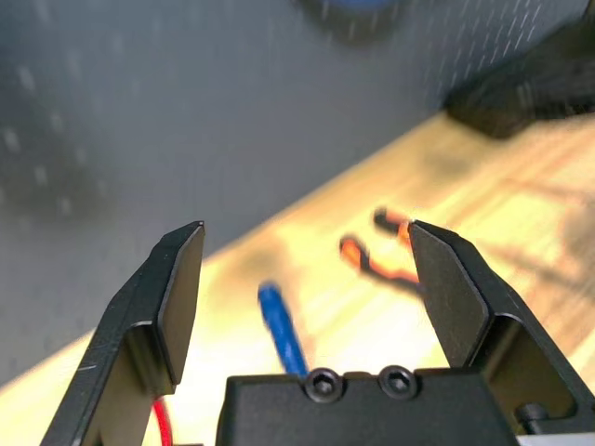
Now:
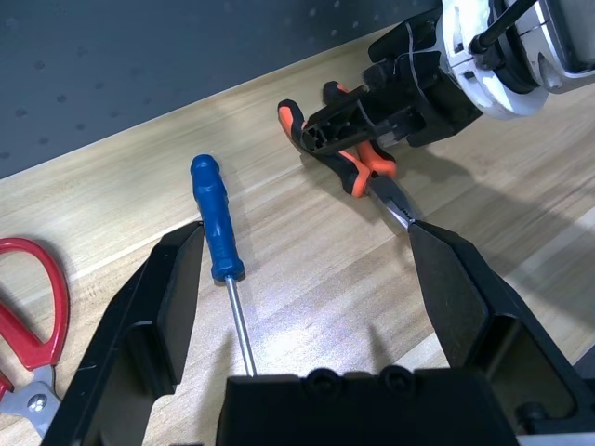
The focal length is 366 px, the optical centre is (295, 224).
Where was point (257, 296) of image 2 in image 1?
hidden
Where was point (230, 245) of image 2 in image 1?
[299, 364]
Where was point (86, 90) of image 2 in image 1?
hidden
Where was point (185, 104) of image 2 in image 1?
[244, 236]
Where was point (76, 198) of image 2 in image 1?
hidden
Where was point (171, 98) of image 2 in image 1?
[234, 235]
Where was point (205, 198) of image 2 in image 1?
[274, 323]
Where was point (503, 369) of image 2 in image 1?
on the gripper
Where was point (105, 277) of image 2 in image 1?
[196, 405]
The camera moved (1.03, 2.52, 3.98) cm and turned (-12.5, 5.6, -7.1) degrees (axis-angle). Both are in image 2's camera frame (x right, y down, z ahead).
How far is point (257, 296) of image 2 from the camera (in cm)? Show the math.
Same point in image 1: hidden, so can't triangulate
Depth by eye ≈ 21.4 cm
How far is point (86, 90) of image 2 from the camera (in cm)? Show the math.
Same point in image 1: hidden, so can't triangulate
Depth by eye ≈ 23.0 cm
